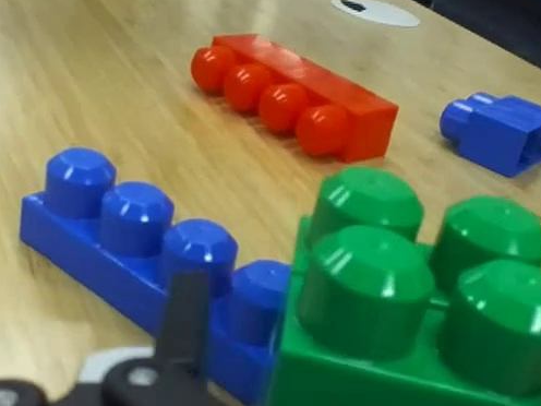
- point (119, 54) z-depth: 53 centimeters
- estimated 3D distance, point (111, 225) to point (349, 12): 55 centimeters
- Euclidean point (480, 33)–point (239, 16): 49 centimeters
- d(point (23, 251), point (468, 147)): 29 centimeters
- additional distance point (480, 33) beyond point (468, 147): 57 centimeters
- closer to viewer point (111, 225) vs point (239, 16): Point (111, 225)
- point (349, 12) behind point (23, 251) (depth): 47 centimeters
